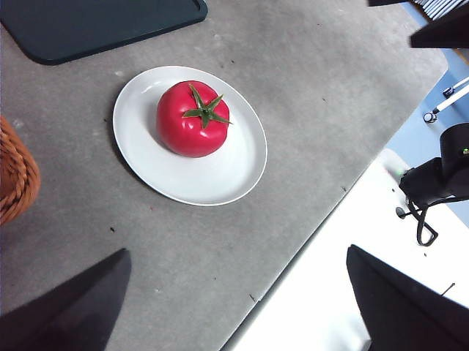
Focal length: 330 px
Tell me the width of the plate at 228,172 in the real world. ~19.0 centimeters
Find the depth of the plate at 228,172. ~40.7 centimeters
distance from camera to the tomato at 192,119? ~35.2 centimeters
